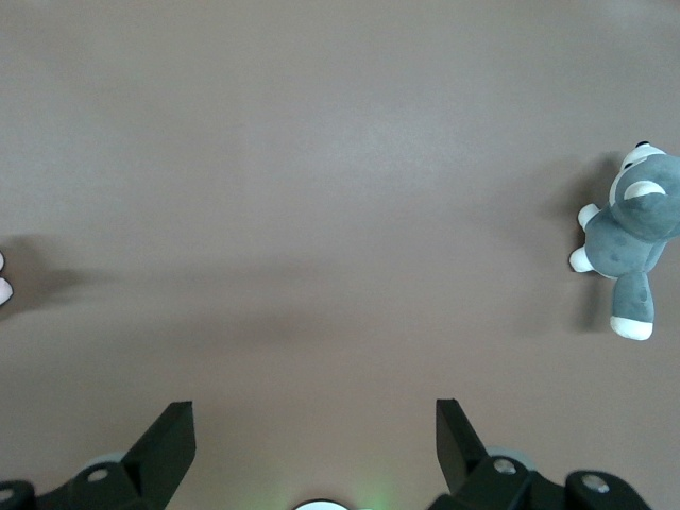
Question: Checking: how far is the surface at (425, 458) from my camera right now (inches)?
Answer: The z-distance from the camera to the surface at (425, 458) is 28.5 in.

Question: Give the depth of the surface at (269, 29) relative to the camera. Use inches.
Answer: Seen from the camera, the surface at (269, 29) lies at a depth of 24.0 in.

Question: Let me know whether the surface at (140, 425) is farther from the camera than 56 in. (yes/no)
Answer: No.

Question: Are the camera and the surface at (334, 30) separated by more than 10 in? (yes/no)
Answer: Yes.

Question: What's the depth to the surface at (281, 336) (inches)?
Answer: The distance from the camera to the surface at (281, 336) is 26.8 in.

Question: Camera-to-surface at (214, 146) range (inches)?
Answer: From where the picture was taken, the surface at (214, 146) is about 24.8 in away.

Question: How far off is the surface at (207, 61) from whoever took this picture (inches)?
Answer: From the viewpoint of this photo, the surface at (207, 61) is 24.1 in away.

